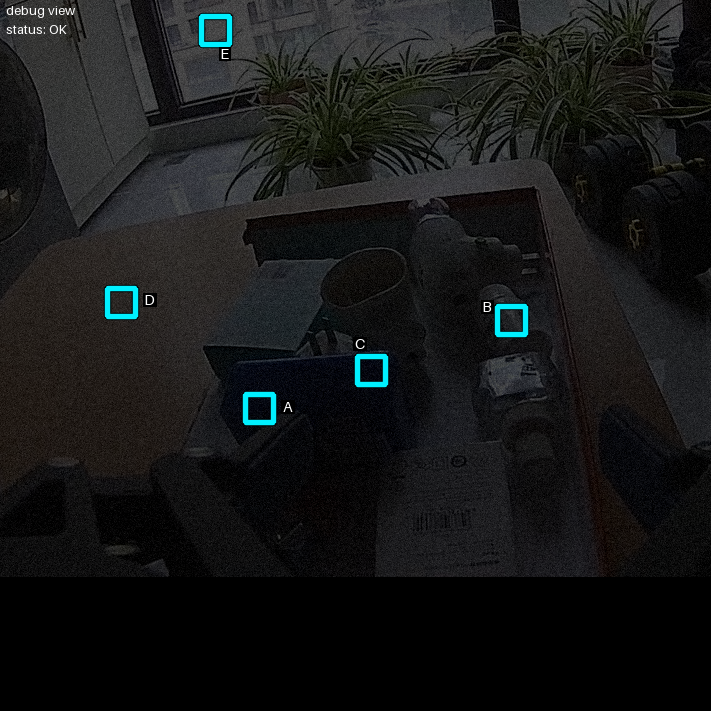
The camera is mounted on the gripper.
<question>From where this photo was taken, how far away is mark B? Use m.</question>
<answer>~0.340m</answer>
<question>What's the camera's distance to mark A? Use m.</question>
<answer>~0.295m</answer>
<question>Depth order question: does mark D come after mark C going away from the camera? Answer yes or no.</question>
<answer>yes</answer>
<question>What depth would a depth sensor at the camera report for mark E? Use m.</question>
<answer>~1.960m</answer>
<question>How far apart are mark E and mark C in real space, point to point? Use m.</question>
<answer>~1.960m</answer>
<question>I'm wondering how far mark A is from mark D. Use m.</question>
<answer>~0.290m</answer>
